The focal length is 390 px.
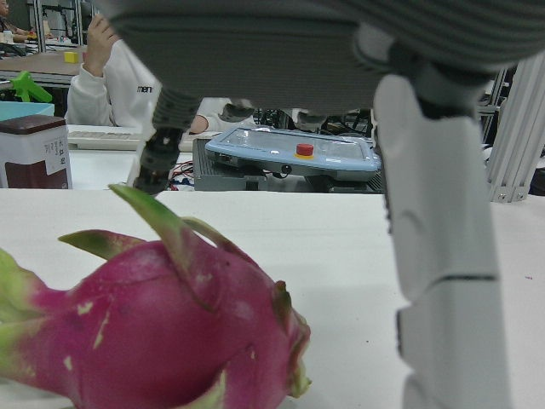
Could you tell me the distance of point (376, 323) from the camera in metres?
0.311

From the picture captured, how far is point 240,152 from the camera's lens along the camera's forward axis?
0.668 meters

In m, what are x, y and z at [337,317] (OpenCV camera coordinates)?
(0.051, 0.091, 0.314)

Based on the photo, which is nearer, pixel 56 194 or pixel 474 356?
pixel 474 356

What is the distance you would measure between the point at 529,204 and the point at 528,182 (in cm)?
3.6

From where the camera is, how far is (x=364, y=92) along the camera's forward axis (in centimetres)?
10.0

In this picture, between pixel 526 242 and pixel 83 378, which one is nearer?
pixel 83 378

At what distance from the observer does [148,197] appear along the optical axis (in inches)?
6.77

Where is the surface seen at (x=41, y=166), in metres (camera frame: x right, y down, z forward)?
(-0.342, -0.053, 0.579)

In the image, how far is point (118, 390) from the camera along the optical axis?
158mm

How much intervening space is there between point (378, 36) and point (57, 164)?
645mm

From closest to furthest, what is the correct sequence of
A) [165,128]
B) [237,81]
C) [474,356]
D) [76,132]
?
[474,356]
[237,81]
[165,128]
[76,132]

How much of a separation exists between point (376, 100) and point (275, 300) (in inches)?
4.96

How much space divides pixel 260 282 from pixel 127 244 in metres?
0.087

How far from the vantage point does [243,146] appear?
698 mm

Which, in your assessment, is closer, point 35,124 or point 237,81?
point 237,81

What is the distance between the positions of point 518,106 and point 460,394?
58.9 centimetres

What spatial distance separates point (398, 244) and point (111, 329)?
0.131m

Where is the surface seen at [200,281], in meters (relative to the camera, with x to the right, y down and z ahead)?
(-0.032, 0.034, 0.170)

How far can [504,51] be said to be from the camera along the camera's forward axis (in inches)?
2.55

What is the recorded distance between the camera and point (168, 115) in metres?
0.153

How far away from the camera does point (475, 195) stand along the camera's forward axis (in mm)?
68

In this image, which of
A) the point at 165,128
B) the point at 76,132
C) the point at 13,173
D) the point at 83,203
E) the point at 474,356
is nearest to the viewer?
the point at 474,356
